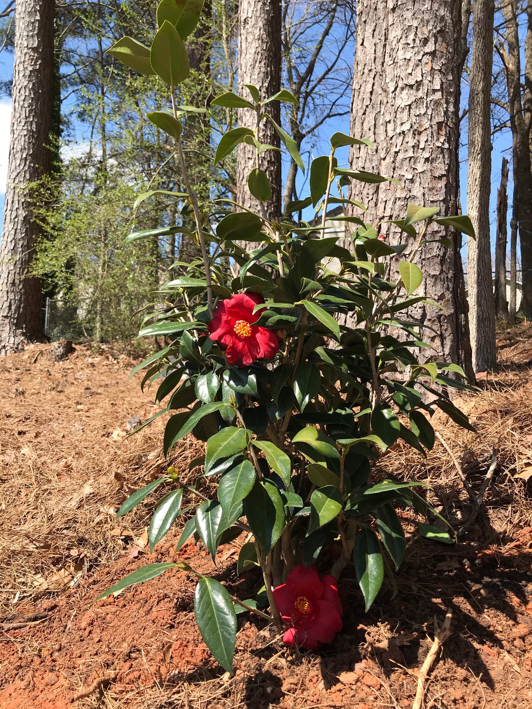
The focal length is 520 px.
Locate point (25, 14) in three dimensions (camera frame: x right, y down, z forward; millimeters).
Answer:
(-3007, -4266, 6473)

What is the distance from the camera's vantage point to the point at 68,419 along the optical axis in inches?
141

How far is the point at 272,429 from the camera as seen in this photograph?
1.33 meters

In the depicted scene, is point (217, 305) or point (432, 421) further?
point (432, 421)

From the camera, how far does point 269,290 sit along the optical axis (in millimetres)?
1275

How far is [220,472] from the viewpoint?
1132mm

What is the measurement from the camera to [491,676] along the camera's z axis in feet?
3.87

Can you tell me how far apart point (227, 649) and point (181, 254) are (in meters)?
6.52

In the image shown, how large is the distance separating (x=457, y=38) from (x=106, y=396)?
131 inches

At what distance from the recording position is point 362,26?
249 centimetres

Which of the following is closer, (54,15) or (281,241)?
(281,241)

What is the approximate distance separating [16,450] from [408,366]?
8.59 feet

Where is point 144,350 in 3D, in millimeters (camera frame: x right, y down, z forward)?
(-1557, -47, 6602)

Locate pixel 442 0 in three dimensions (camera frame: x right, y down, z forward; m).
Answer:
(0.80, -1.60, 2.33)

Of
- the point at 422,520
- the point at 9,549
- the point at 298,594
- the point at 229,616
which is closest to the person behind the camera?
the point at 229,616

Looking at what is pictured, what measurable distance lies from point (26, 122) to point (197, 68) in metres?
2.74

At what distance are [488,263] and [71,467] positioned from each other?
5087mm

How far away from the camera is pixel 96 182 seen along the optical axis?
7.00 meters

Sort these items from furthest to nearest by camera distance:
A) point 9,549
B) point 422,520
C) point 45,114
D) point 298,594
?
point 45,114 → point 9,549 → point 422,520 → point 298,594

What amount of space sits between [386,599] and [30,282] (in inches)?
241

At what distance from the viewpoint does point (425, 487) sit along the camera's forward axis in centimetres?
183

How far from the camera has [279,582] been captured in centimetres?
140
